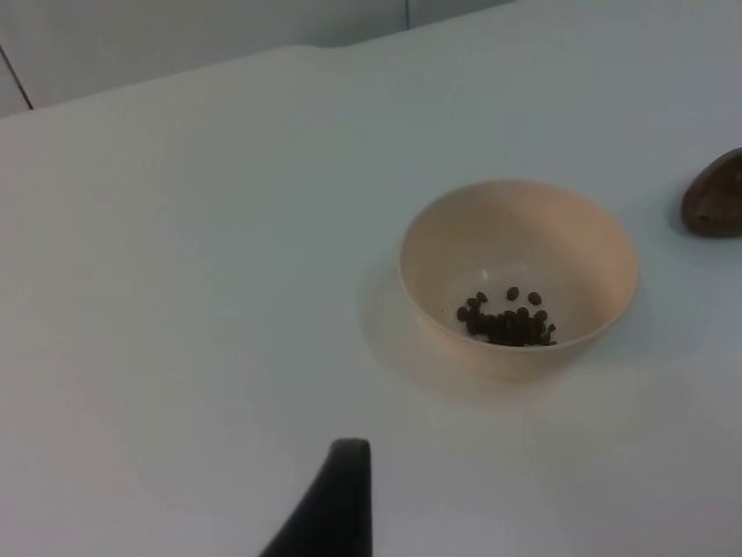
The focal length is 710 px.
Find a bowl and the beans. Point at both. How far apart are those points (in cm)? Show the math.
Bowl: pixel (522, 226), depth ≈ 50.2 cm
Beans: pixel (507, 322), depth ≈ 49.0 cm
Offset across the image ≈ 6.8 cm
Depth offset = 50.2 − 49.0 = 1.2 cm
Distance = √(offset across the image² + depth offset²) = √(6.8² + 1.2²) = 6.9 cm
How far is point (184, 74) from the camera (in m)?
0.723
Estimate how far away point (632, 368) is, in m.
0.467
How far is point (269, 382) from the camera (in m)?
0.474
